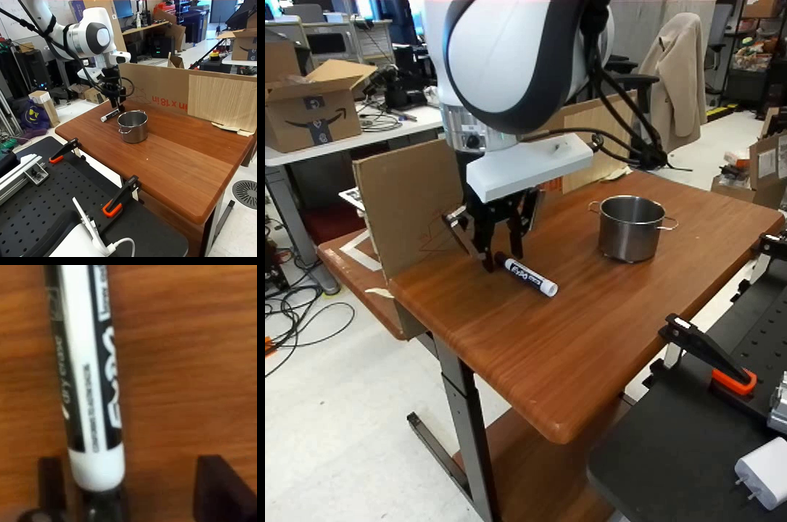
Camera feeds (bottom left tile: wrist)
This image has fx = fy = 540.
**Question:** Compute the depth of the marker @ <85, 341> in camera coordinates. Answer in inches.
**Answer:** 6.5

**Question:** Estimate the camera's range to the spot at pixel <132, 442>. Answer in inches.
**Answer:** 7.4

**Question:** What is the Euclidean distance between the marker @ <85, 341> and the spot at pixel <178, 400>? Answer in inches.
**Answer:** 1.6

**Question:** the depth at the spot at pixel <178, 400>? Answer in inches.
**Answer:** 7.3

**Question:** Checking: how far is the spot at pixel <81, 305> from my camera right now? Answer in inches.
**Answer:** 6.4

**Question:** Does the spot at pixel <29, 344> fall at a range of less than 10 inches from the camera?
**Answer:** yes

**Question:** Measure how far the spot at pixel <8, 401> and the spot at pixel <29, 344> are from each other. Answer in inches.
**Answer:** 0.8

